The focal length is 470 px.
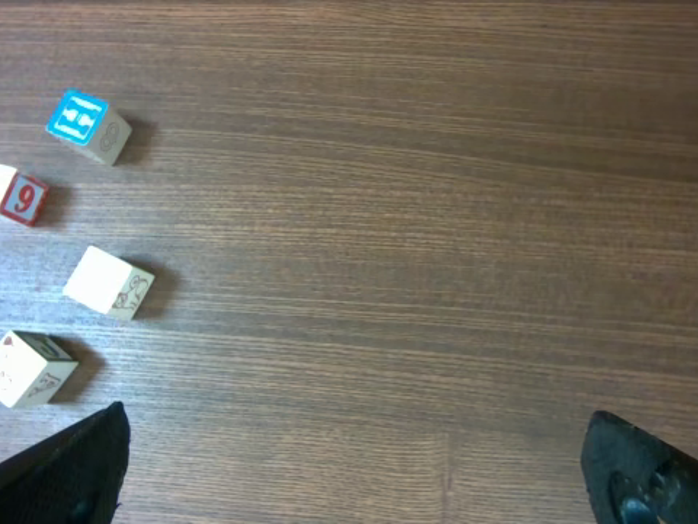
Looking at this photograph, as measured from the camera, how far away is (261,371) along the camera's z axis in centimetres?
27.7

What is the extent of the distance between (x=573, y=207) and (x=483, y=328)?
9.6 cm

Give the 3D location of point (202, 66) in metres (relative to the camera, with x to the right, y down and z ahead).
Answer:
(-0.102, -0.136, 0.329)

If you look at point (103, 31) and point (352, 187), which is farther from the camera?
point (103, 31)

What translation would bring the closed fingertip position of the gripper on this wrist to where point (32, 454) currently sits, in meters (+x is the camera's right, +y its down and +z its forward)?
(-0.049, -0.005, -0.023)

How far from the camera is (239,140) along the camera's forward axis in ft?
1.029

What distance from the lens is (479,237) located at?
0.290 m

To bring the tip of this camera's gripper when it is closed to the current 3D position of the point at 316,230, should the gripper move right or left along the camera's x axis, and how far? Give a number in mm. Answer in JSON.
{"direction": "left", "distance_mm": 22}

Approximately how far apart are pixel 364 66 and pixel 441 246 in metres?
0.137

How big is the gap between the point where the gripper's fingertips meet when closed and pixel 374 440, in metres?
0.183

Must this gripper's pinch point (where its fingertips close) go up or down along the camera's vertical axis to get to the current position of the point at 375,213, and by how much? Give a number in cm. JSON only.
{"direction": "up", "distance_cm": 6.5}

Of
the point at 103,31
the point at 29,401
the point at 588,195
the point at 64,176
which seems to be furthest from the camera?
the point at 103,31

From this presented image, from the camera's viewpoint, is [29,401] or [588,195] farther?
[588,195]

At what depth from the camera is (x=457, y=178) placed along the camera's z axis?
0.983 feet

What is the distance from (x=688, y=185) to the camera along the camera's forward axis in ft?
0.955

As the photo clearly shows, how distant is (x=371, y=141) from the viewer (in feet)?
1.013

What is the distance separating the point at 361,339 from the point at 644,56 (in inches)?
10.71

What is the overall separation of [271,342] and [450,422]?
0.113 meters

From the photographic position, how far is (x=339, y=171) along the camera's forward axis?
12.00 inches

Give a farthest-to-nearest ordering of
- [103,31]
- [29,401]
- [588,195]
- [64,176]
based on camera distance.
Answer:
[103,31]
[64,176]
[588,195]
[29,401]

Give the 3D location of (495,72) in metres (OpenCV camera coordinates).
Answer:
(0.099, -0.129, 0.317)

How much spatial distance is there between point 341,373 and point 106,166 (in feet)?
0.673

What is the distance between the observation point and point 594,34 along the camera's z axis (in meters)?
0.321

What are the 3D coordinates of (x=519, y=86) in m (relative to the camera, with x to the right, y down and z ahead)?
(0.115, -0.118, 0.313)

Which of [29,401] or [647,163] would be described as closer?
[29,401]

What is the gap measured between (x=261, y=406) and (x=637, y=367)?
0.715 feet

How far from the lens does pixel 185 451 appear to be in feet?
0.881
